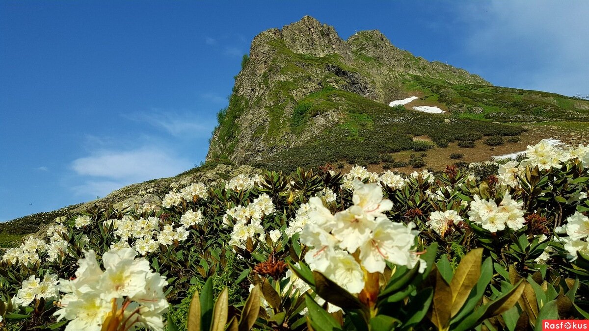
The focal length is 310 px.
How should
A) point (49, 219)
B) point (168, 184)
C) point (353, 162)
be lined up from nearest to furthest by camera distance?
point (168, 184)
point (49, 219)
point (353, 162)

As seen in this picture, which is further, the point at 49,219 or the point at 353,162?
the point at 353,162

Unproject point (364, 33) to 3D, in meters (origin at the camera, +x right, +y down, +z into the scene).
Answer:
(17.03, -32.27, 76.31)

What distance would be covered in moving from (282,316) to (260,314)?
149 mm

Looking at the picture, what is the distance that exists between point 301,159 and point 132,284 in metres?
21.4

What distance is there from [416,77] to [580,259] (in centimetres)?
7217

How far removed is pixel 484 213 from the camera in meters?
2.14

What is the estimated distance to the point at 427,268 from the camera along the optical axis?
3.25ft

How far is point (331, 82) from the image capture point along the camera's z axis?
4078 centimetres

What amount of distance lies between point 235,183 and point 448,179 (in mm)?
3263

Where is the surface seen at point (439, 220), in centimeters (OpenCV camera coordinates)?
(141, 54, 306)

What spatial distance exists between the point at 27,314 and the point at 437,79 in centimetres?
7883

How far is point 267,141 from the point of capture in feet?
109

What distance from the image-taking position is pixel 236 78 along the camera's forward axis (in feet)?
161

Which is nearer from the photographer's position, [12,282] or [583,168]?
[583,168]

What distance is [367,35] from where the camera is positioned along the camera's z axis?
74438mm

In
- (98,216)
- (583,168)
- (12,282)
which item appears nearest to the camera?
(583,168)

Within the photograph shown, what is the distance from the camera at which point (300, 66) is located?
137 ft

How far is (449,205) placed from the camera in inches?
138

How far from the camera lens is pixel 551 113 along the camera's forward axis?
120 ft

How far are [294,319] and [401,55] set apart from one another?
267ft

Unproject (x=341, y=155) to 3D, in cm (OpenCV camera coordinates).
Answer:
(326, -71, 2158)

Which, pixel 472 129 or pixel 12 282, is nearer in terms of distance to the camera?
pixel 12 282
